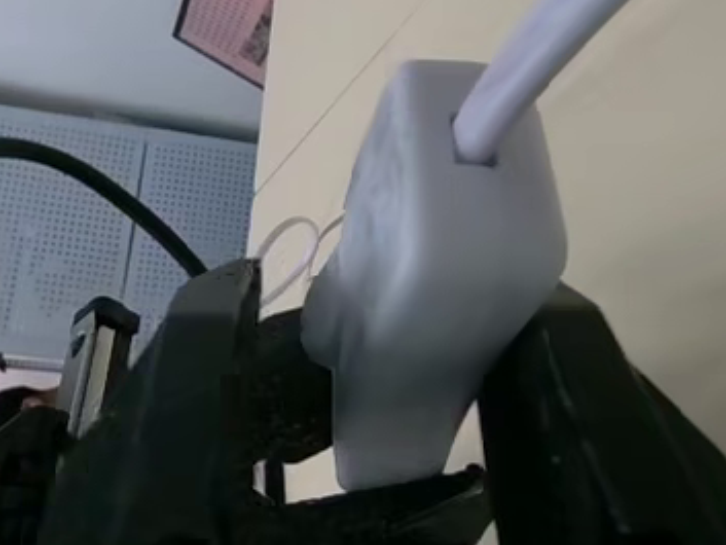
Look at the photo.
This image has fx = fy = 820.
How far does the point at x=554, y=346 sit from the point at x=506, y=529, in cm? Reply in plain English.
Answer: The actual distance between the point at x=506, y=529 and the point at x=554, y=346 is close to 1.8 centimeters.
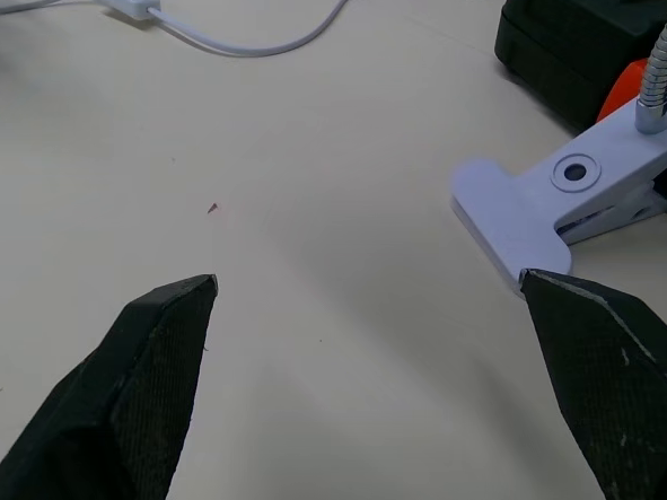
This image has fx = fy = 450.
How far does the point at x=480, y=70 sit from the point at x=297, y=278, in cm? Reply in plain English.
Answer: The actual distance between the point at x=297, y=278 and the point at x=480, y=70 is close to 21.4 centimeters.
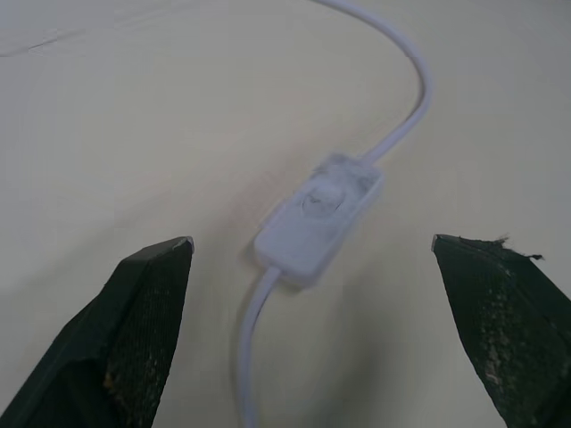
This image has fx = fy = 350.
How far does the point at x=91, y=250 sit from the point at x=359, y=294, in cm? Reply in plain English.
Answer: The actual distance between the point at x=359, y=294 and the point at x=91, y=250 is close to 10.1 centimeters.
